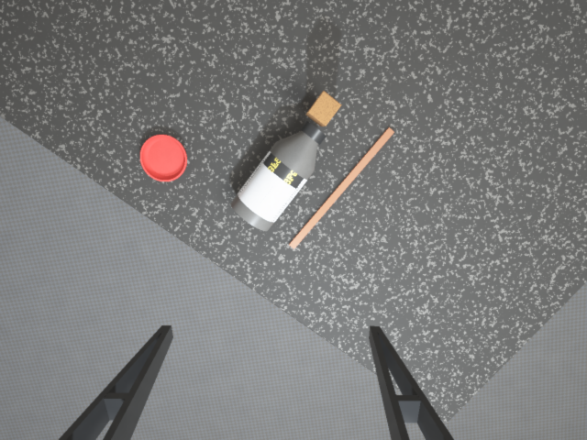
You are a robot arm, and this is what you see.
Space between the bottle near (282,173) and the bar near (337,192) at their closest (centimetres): 4.2
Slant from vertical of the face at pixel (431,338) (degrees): 90
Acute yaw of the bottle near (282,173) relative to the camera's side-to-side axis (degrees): 52
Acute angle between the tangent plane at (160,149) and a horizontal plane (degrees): 0
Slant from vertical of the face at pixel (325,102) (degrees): 90
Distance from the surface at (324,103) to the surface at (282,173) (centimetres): 9.2
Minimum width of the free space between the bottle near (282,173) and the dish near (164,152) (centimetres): 7.4
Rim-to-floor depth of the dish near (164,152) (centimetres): 0.9
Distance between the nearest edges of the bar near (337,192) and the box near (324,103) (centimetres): 6.7
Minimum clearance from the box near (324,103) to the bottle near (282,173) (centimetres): 0.6
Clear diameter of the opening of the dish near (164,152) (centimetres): 5.5
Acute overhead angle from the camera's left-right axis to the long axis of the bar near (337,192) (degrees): 51
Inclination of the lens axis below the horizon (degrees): 77
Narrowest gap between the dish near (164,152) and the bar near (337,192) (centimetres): 16.7
